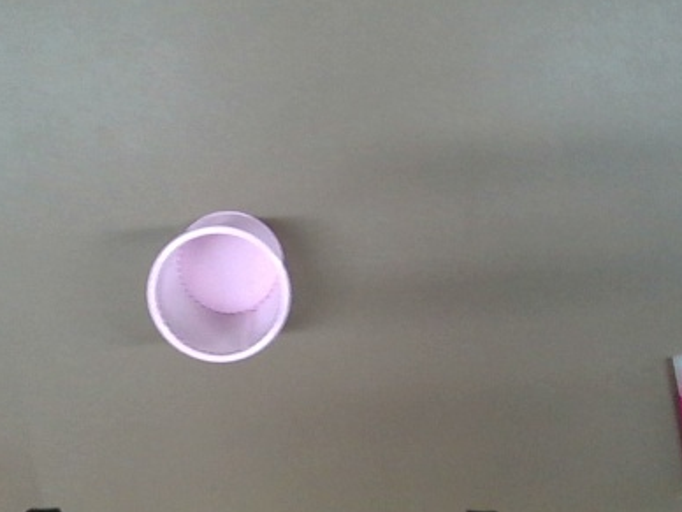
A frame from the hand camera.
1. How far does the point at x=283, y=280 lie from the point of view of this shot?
approx. 0.446 meters
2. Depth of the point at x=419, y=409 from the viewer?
approx. 0.563 meters
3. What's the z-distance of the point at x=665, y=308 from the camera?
approx. 0.565 meters
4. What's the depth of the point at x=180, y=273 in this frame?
approx. 0.513 meters
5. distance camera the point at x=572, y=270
approx. 0.552 meters
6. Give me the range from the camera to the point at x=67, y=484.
approx. 0.549 meters
